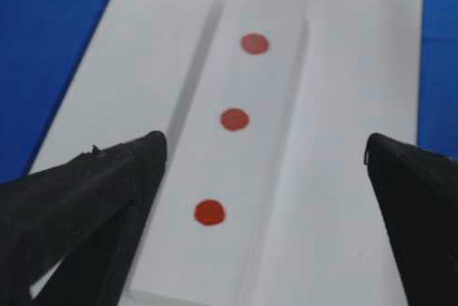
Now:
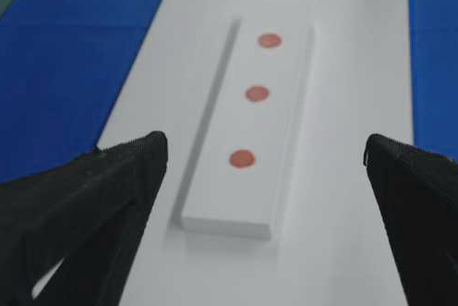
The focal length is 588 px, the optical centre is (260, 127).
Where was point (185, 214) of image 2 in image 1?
[133, 287]
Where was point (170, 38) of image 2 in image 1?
[134, 18]
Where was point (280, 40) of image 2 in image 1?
[267, 44]
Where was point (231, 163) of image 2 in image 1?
[196, 217]
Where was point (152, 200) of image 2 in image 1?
on the gripper
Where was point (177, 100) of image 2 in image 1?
[137, 108]
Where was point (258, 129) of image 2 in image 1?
[231, 171]
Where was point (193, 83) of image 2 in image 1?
[158, 87]
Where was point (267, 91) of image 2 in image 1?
[246, 118]
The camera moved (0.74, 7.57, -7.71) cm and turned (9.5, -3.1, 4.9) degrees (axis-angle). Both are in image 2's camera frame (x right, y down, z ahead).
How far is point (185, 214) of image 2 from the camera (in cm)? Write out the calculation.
In image 1: (133, 287)
Lens distortion: small
Without the rotation = (133, 287) rotated by (-9.5, 3.1, -4.9) degrees = (178, 405)
Shift in y = 405 − 214 = 191 px
Pixels from centre = 405 − 127 = 278 px
Depth = (focal length × move down − pixels from centre × move ahead) ÷ shift = (588 × 7.57 − 278 × (-7.71)) ÷ 191 = (4451.16 − (-2143.38)) ÷ 191 = 6594.54 ÷ 191 = 34.5 cm
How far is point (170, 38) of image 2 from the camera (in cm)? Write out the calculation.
In image 1: (134, 18)
Lens distortion: small
Without the rotation = (134, 18) rotated by (-9.5, 3.1, -4.9) degrees = (164, 127)
Shift in y = 127 − 38 = 89 px
Pixels from centre = 127 − 127 = 0 px
Depth = (focal length × move down − pixels from centre × move ahead) ÷ shift = (588 × 7.57 − 0 × (-7.71)) ÷ 89 = (4451.16 − 0) ÷ 89 = 4451.16 ÷ 89 = 50.0 cm
